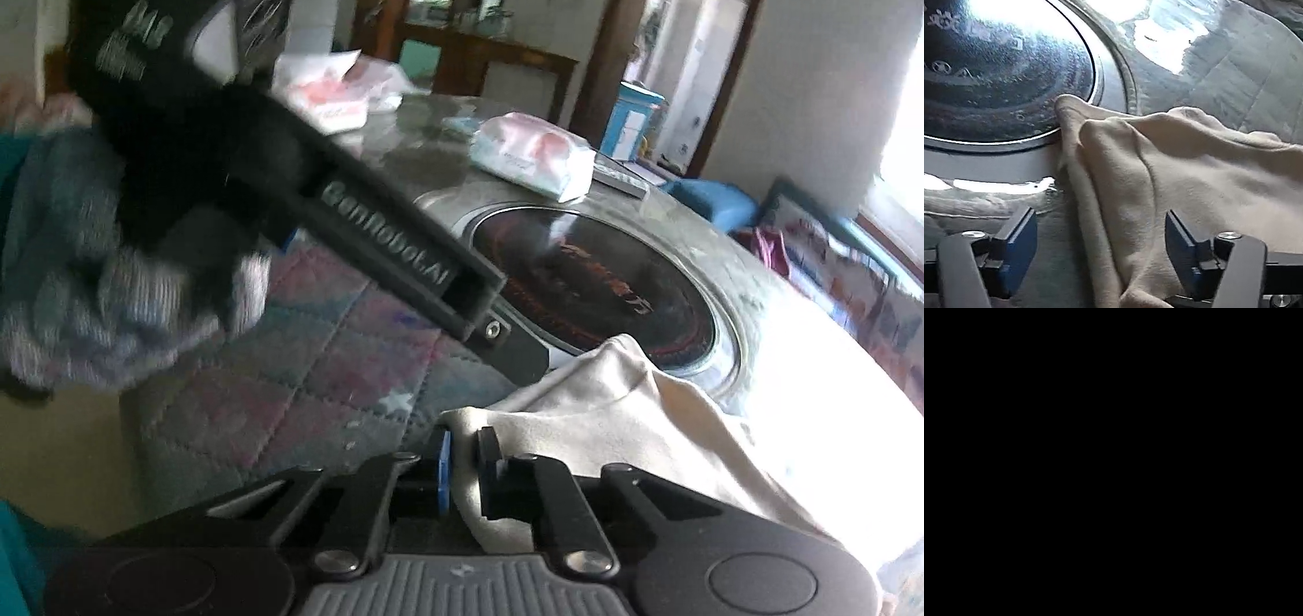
Prompt: How much distance separates the camera from the cream garment at 1221,170? Use a full sentence.
Response: The estimated depth of the cream garment at 1221,170 from the camera is 27.8 cm.

Prompt: What depth does the camera see the black round hob at 938,43 at? Use a full sentence.
Response: The black round hob at 938,43 sits 26.7 cm from the camera.

Prompt: depth from camera for pixel 1275,156
Use a full sentence.
Response: Pixel 1275,156 lies at roughly 31.6 cm from the camera.

Prompt: Camera-to-pixel 956,200 range? Use a full sentence.
Response: The camera depth at pixel 956,200 is 19.6 cm.

Prompt: Is pixel 1053,5 nearer to the camera than pixel 1243,201, or the other way round? Use a full sentence.
Response: Looking at pixel 1243,201 and pixel 1053,5, the camera sits closer to pixel 1243,201.

Prompt: Guess how far pixel 1224,245 is from the lens. Use a full sentence.
Response: The distance between the camera and pixel 1224,245 comes out to 11.1 cm.

